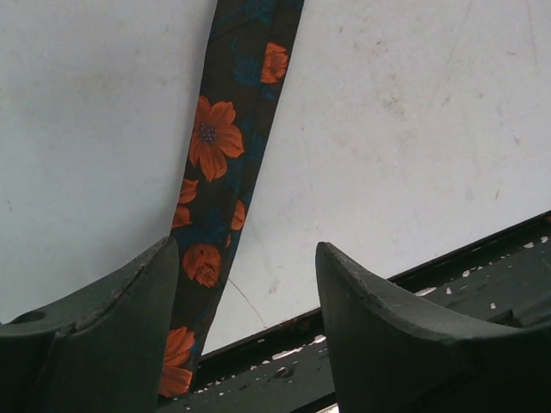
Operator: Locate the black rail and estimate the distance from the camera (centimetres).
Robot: (484,258), 26.7 centimetres
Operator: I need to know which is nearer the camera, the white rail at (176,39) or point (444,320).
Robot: The camera can't see the white rail from here.
